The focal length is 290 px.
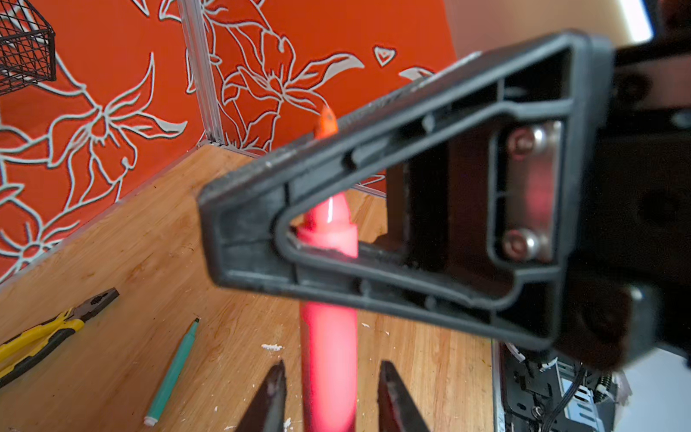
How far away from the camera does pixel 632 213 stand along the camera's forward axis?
0.068 meters

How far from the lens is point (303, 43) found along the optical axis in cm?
59.8

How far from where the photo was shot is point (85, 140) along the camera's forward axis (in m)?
0.493

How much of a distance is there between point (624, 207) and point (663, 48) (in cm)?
3.3

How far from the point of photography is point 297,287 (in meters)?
0.066

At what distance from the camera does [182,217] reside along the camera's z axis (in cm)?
55.1

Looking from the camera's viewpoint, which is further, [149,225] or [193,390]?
[149,225]

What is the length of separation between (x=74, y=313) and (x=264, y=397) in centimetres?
47.7

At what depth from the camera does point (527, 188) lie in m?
0.070

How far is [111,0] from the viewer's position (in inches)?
18.54

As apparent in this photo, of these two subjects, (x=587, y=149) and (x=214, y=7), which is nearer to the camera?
(x=587, y=149)

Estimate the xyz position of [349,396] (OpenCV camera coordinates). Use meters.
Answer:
(0.001, 0.050, 0.086)

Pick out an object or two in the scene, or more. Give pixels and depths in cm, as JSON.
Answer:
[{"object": "pink-red marker pen", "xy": [329, 344], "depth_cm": 8.1}, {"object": "green marker pen", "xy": [172, 367], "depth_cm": 35.8}]

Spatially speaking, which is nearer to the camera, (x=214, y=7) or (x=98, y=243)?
(x=98, y=243)

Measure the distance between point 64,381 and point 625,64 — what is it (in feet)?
1.780

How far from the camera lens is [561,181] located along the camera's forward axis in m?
0.068

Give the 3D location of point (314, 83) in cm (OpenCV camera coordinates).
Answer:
(-7.2, -27.6, 64.1)

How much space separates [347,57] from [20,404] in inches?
27.29
